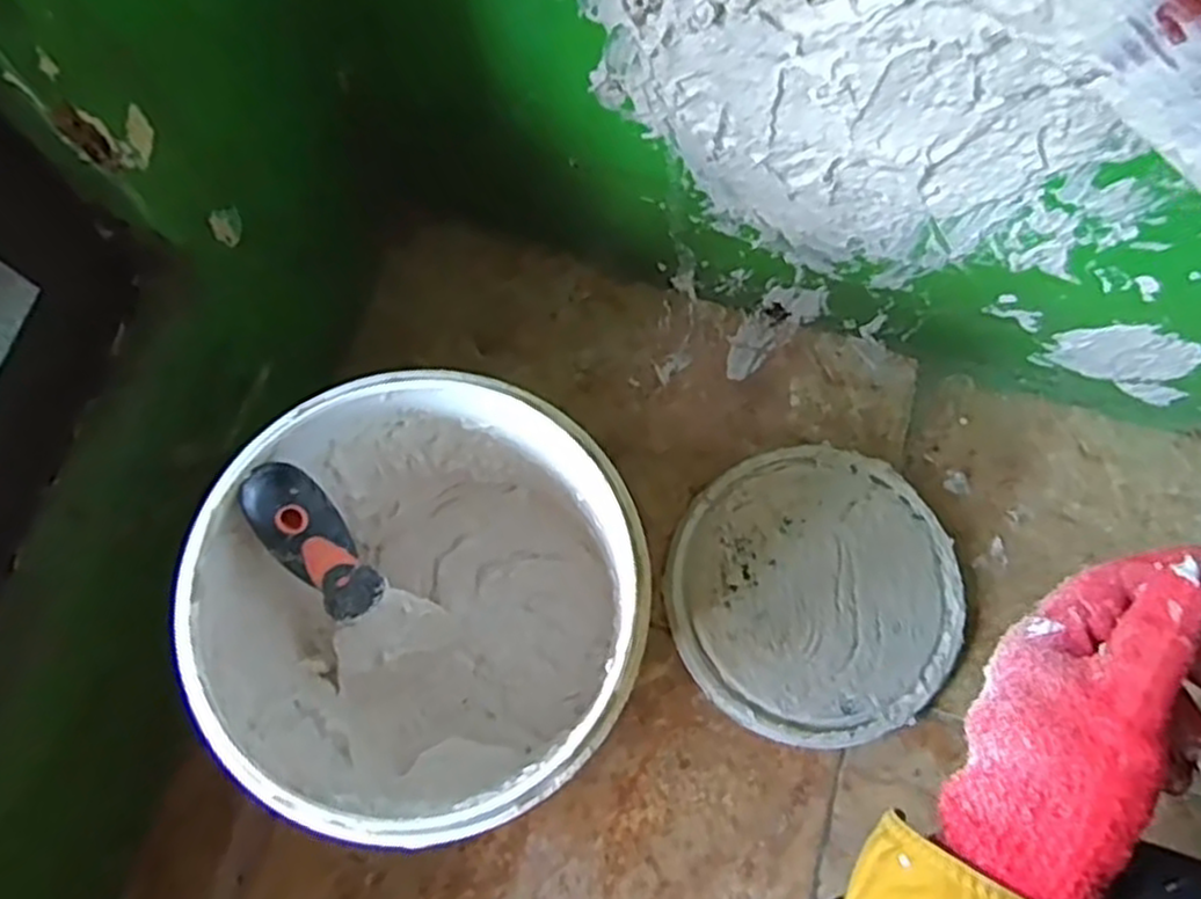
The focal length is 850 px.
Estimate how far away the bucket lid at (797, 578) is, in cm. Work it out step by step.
Edges: (814, 445), (816, 750)
Actual span ≈ 18.6 cm
Span in pixels = √((816 − 814)² + (750 − 445)²) = 305 px
Distance = focal length × actual span ÷ span in pixels = 850 × 18.6 ÷ 305 = 51.8 cm
